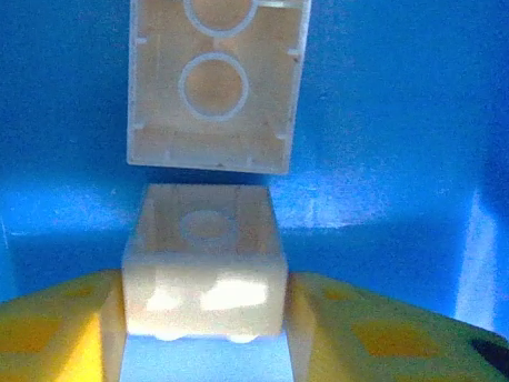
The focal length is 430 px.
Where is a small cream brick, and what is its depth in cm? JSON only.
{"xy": [202, 258], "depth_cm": 8.6}
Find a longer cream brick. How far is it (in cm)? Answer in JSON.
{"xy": [222, 14], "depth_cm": 8.2}
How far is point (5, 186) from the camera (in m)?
0.11
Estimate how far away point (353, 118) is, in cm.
10.5
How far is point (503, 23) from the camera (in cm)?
9.7
